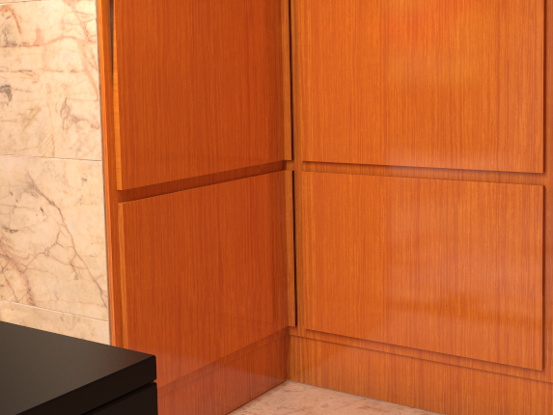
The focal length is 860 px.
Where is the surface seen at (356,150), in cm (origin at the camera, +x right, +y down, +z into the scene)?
(36, -26, 380)

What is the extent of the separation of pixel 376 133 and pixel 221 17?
84 centimetres

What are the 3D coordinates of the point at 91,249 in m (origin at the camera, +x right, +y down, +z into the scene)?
(-0.69, 0.15, 3.22)

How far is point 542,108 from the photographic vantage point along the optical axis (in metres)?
3.30

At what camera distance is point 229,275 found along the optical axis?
3735 mm

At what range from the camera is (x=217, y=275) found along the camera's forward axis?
3668 millimetres

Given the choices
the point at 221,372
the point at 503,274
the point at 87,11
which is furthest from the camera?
the point at 221,372

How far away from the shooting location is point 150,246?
3306 mm

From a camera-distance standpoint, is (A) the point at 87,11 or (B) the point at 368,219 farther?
(B) the point at 368,219

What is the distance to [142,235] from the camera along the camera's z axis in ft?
10.7

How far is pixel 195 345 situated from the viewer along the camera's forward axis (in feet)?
11.8

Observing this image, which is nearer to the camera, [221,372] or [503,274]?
[503,274]

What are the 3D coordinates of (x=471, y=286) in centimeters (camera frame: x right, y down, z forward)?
(81, 33, 359)

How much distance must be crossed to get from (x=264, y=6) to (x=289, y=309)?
1435 millimetres

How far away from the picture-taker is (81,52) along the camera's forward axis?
3.11 metres

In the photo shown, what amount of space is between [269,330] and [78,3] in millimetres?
1756

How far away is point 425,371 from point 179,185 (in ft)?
4.47

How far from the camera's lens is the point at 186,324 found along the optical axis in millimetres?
3524

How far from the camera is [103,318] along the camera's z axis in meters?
3.24

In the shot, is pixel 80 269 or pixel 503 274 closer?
pixel 80 269

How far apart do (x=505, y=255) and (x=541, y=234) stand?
0.59ft

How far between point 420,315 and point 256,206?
87cm

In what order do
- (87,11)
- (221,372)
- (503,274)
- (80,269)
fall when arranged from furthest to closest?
1. (221,372)
2. (503,274)
3. (80,269)
4. (87,11)
